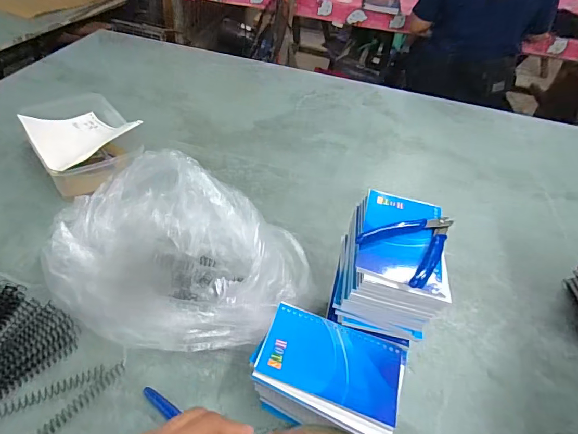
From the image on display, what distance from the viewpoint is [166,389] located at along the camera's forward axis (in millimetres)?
443

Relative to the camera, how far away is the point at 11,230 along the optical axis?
57.5 centimetres

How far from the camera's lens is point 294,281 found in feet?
1.746

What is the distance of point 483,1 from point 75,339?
64.88 inches

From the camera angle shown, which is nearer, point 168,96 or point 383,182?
point 383,182

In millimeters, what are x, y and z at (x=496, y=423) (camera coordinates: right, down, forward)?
(224, 225, 488)

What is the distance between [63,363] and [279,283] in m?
0.264

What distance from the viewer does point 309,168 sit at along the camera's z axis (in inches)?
31.61

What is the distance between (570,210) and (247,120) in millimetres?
666

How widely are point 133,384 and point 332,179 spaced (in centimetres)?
49.5

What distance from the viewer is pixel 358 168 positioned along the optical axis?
818mm

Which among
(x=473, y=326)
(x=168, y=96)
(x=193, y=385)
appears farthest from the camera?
(x=168, y=96)

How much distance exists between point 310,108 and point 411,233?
0.628 m

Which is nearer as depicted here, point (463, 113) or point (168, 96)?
point (168, 96)

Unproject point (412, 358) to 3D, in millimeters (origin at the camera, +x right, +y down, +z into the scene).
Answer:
(149, 172, 528)

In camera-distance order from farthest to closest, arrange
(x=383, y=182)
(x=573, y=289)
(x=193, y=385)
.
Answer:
(x=383, y=182), (x=573, y=289), (x=193, y=385)

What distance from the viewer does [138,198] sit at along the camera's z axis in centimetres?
55.0

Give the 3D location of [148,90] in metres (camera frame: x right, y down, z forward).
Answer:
(-0.346, -0.310, 0.932)

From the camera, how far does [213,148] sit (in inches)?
31.55

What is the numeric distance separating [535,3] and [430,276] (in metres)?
1.552

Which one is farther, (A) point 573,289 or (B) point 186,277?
(A) point 573,289

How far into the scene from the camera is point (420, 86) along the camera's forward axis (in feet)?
5.738

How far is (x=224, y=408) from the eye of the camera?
44.6cm
